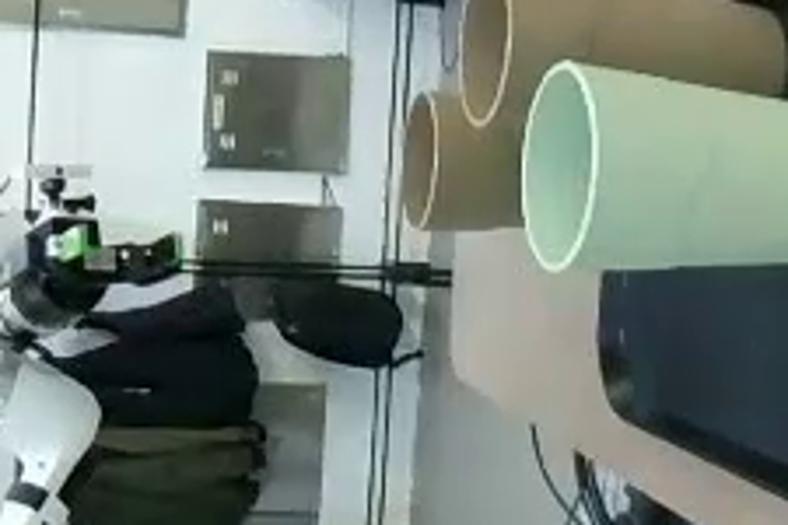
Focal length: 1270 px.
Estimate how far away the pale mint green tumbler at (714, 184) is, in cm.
52.3
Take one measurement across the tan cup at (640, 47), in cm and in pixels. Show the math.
True size ~ 16.8 cm
Edges: (464, 47), (782, 47)
Apparent size = 782 - 464 = 318 px
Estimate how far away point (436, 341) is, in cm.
438.6
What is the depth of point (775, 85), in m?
0.62
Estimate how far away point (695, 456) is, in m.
0.70
